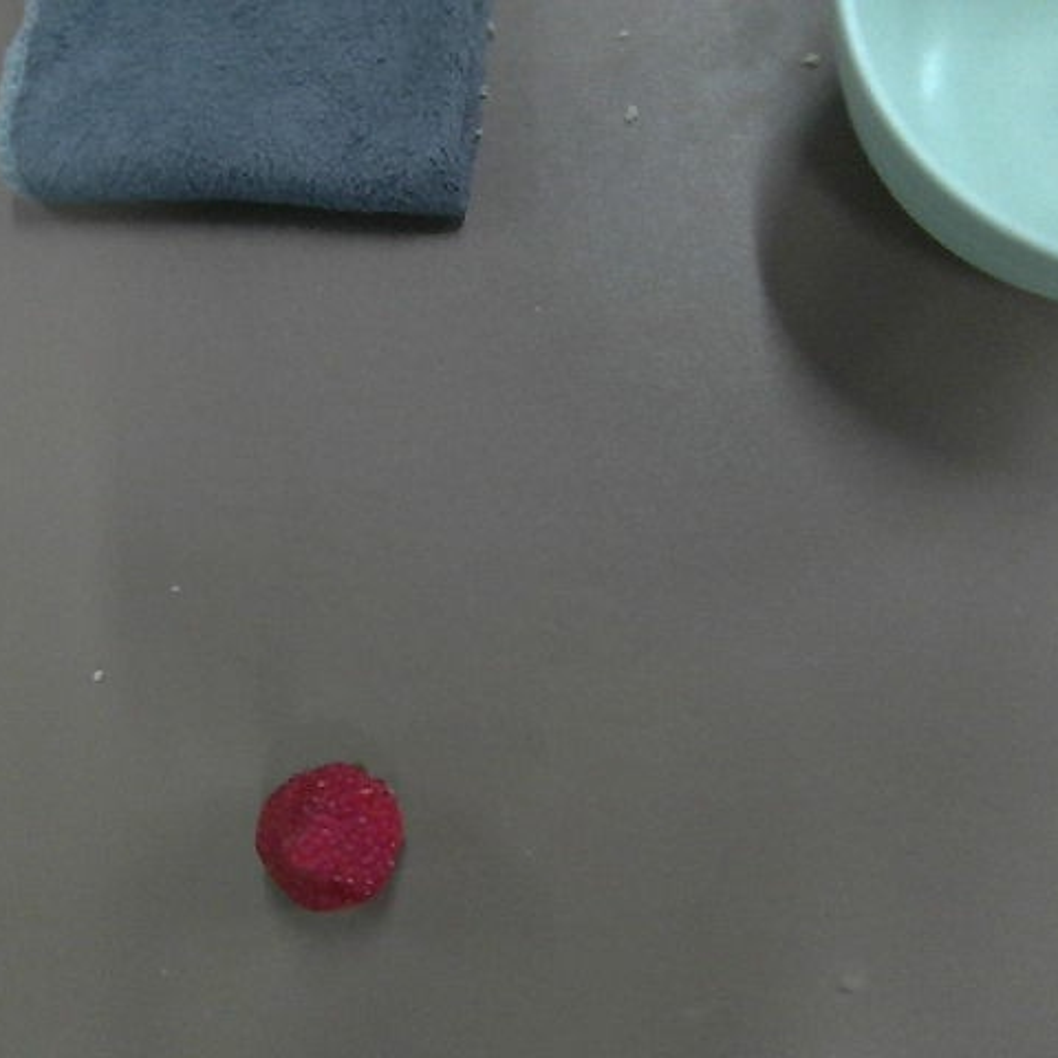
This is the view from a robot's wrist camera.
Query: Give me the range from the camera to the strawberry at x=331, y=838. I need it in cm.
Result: Depth: 21.3 centimetres.
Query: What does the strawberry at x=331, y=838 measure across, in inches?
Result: Close to 1.2 inches.
